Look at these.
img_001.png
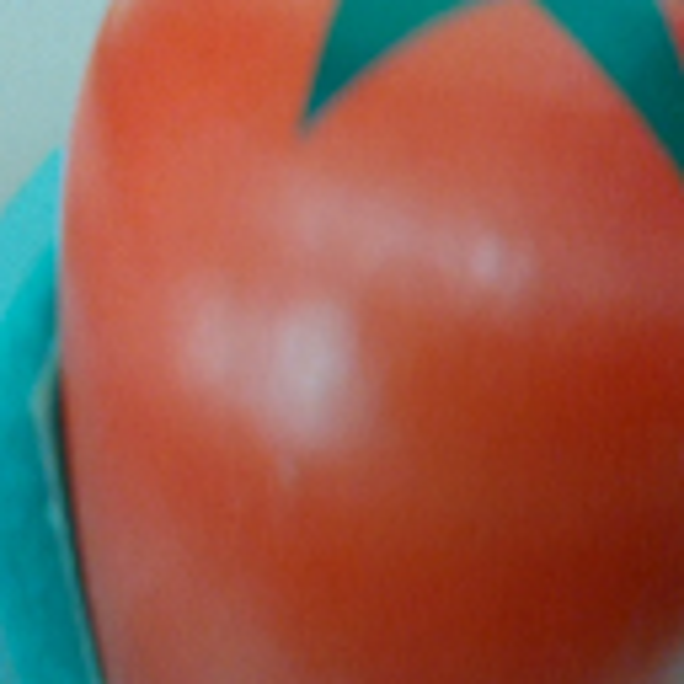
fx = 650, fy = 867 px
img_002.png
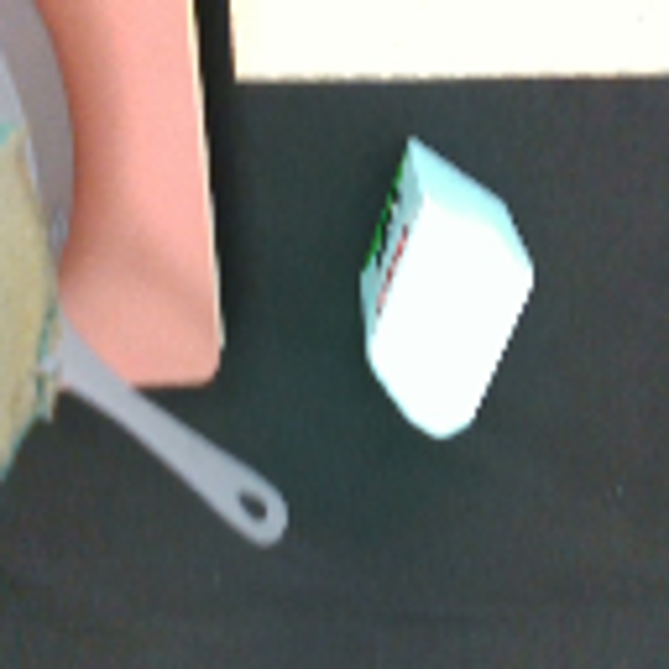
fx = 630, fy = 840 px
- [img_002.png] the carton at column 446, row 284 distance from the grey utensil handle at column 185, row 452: 101 mm
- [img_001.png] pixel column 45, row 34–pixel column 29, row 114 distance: 17 mm
